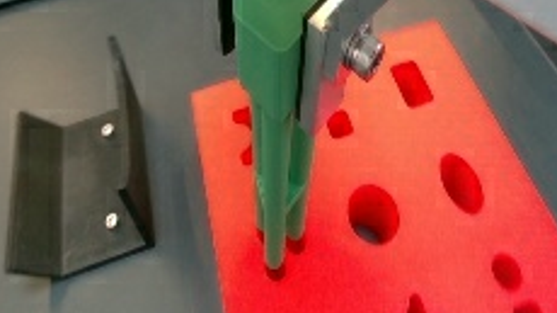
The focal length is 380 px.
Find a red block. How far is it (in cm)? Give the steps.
Position in the image: (422, 195)
Opposite edges: (218, 270), (551, 217)
Size in the image = sqrt((551 - 218)**2 + (270 - 217)**2) = 337 px
Real size ~ 22.7 cm
Depth = focal length * real size / size in the image = 380 * 22.7 / 337 = 25.6 cm
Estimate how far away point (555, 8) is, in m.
0.06
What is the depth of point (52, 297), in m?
0.30
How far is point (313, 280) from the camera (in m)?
0.25
